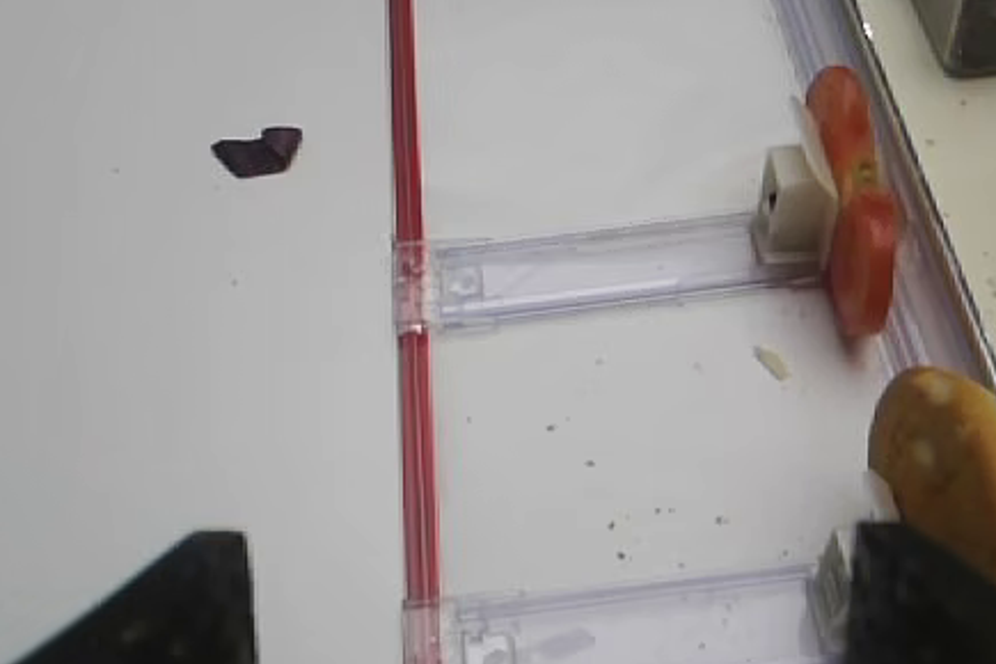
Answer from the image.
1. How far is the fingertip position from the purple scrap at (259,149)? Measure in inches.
Around 14.5 inches to the purple scrap at (259,149).
